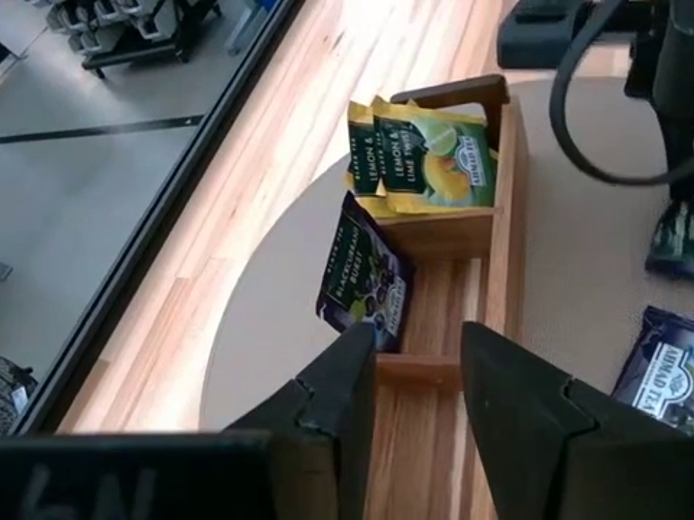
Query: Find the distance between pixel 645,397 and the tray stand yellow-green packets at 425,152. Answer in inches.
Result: 6.2 inches
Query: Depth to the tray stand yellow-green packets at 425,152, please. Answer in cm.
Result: 24.9 centimetres
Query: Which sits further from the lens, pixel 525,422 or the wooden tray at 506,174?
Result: the wooden tray at 506,174
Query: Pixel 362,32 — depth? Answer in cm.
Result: 46.5 centimetres
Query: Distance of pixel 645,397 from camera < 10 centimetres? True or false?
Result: false
